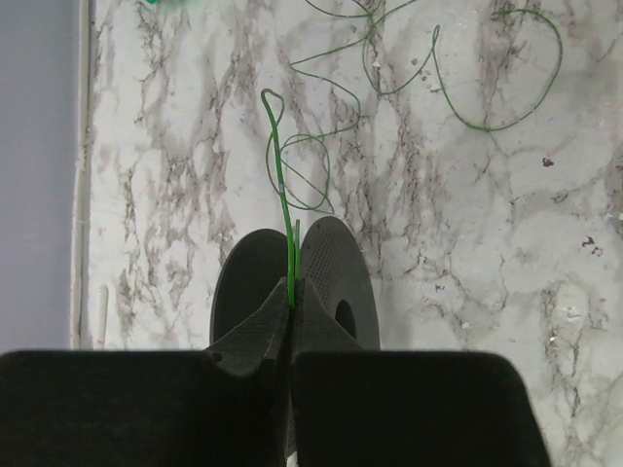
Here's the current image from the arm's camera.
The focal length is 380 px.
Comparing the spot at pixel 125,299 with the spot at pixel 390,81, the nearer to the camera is the spot at pixel 390,81.
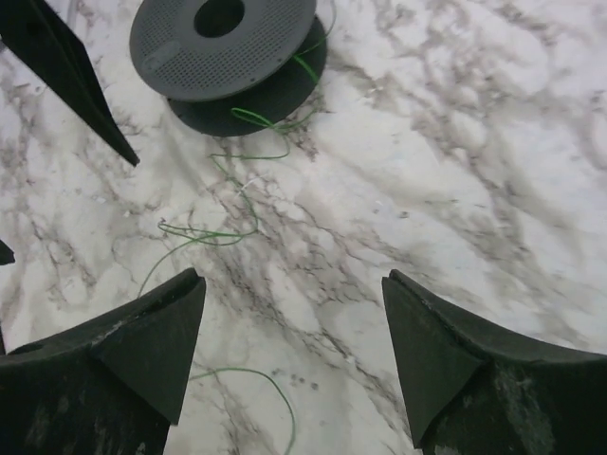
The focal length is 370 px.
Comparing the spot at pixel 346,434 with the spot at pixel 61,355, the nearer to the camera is the spot at pixel 61,355.
